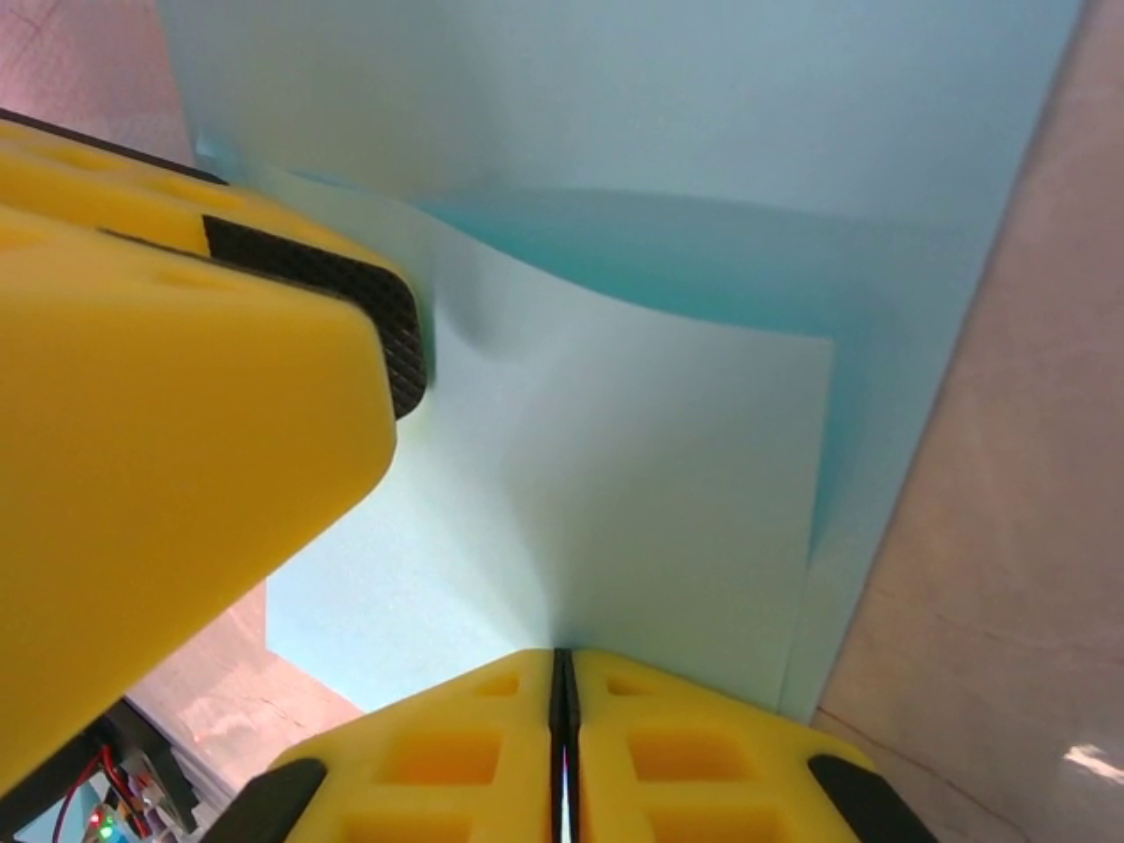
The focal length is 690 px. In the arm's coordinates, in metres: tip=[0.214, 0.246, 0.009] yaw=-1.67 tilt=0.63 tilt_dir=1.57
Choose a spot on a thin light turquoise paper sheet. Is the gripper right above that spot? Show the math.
Thin light turquoise paper sheet: pixel (794, 167)
Spot straight below the gripper: (574, 673)
Offset right in the image ≈ 0.020 m
Offset up in the image ≈ 0.068 m
Image right, in the arm's axes = (cos(yaw), sin(yaw)) = (cos(-1.67), sin(-1.67)) = (-0.099, -0.995)
Image up, in the arm's axes = (-sin(yaw), cos(yaw)) = (0.995, -0.099)
Move = offset right × image right + offset up × image up = 0.020 × (-0.099, -0.995) + 0.068 × (0.995, -0.099) = (0.066, -0.027) m
New position = tip + move = (0.214, 0.246) + (0.066, -0.027) = (0.280, 0.219) m
Distance to move = √(0.066² + (-0.027)²) = 0.071 m
Lined up (within 0.02 m)? 0.071 ≥ 0.02, so no
